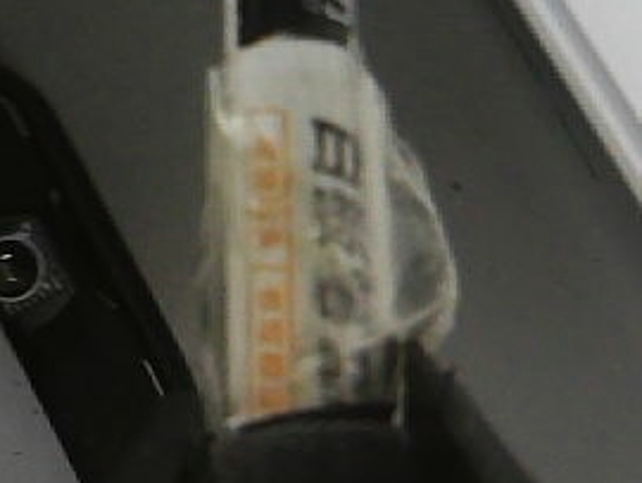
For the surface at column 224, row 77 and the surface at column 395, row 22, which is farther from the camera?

The surface at column 395, row 22

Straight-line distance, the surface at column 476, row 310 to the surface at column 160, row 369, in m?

Around 0.283 metres

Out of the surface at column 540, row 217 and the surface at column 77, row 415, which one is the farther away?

The surface at column 540, row 217

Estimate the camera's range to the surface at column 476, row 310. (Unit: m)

Around 1.040 metres

